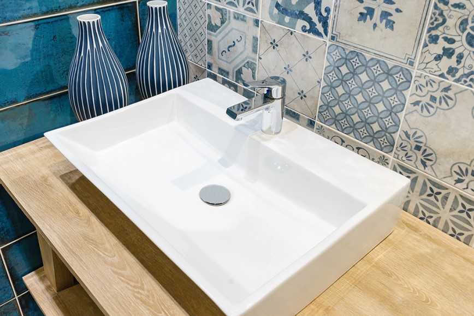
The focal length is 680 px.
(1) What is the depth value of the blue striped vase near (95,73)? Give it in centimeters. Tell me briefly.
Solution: About 152 centimeters from the camera.
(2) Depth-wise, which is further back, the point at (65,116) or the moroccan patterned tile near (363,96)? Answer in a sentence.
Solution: The point at (65,116), it's more distant.
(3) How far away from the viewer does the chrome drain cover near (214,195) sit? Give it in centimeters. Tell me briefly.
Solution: Roughly 142 centimeters from the viewpoint.
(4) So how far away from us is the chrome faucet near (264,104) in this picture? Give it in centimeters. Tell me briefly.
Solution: Depth: 139 centimeters.
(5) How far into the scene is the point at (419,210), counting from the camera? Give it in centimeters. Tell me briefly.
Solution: Roughly 139 centimeters from the viewpoint.
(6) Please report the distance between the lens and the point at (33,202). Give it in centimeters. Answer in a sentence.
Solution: I'd say 138 centimeters.
